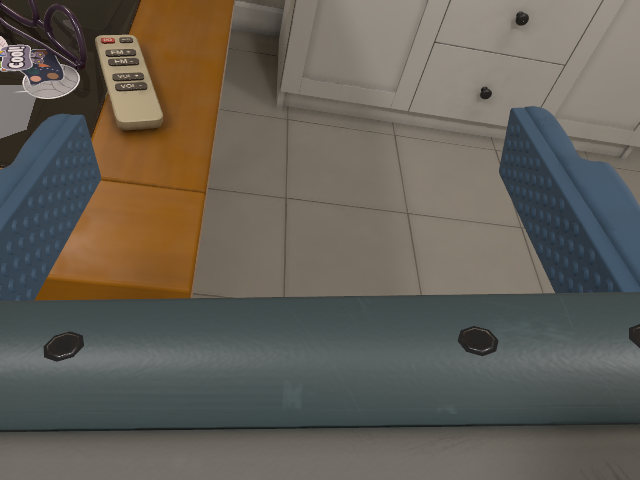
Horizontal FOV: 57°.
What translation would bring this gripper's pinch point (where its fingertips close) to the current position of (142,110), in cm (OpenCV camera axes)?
(-13.9, -8.0, 32.4)

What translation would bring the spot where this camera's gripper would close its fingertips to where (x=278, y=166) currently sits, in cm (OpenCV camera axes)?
(-10.8, -17.5, 147.1)

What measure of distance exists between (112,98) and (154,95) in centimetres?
3.4

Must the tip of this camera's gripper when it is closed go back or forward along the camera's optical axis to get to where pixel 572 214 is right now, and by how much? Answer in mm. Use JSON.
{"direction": "back", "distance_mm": 44}

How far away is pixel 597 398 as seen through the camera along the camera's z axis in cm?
6.5

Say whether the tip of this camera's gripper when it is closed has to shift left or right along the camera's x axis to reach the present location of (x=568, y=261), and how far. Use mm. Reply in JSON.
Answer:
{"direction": "right", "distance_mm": 56}

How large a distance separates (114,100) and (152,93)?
3.2 cm

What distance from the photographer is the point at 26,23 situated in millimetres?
547

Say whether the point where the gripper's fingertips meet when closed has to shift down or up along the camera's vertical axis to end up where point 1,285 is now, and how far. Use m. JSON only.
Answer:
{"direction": "down", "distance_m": 0.035}

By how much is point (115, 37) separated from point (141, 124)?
120 millimetres

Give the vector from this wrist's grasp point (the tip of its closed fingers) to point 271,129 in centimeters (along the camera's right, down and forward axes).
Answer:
(-13.5, -29.5, 156.9)

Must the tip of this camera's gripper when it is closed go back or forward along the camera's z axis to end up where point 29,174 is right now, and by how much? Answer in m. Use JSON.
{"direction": "back", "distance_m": 0.030}

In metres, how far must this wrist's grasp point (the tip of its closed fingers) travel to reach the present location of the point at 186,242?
0.276

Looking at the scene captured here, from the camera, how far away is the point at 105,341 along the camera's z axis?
0.240 feet

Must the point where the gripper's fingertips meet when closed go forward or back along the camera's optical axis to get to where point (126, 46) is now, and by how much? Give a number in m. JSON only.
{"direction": "forward", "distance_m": 0.377}

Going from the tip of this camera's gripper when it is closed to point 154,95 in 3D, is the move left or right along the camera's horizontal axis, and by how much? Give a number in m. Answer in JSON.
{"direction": "left", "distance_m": 0.133}

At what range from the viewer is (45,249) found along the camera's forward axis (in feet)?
0.437

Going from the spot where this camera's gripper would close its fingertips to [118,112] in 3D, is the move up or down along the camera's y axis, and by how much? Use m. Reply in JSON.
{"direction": "up", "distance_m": 0.076}

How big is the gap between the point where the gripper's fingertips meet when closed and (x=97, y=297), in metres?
0.284

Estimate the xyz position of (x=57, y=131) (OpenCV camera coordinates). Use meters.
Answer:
(-0.065, -0.027, 0.148)
